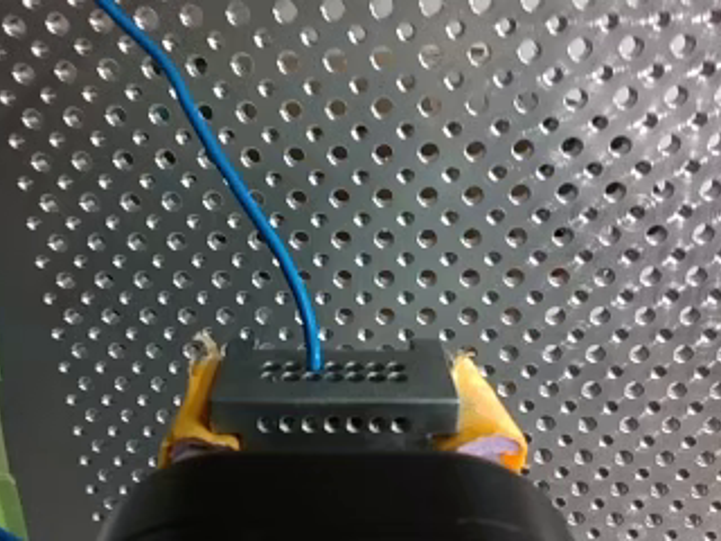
<question>Depth estimate for the black connector block seen at 327,391, please.
A: 4.4 inches
B: 2.1 inches</question>
<answer>A: 4.4 inches</answer>
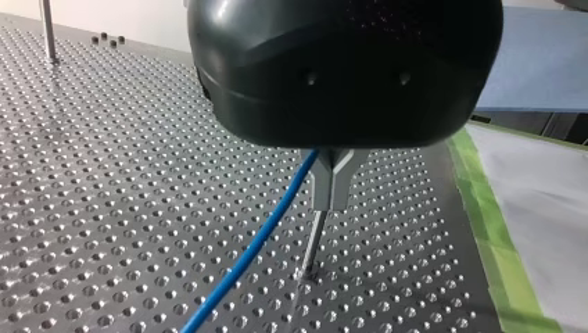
<question>Depth estimate for the perforated table seen at 104,182, please.
A: 14.8 inches
B: 8.8 inches
C: 5.3 inches</question>
<answer>A: 14.8 inches</answer>
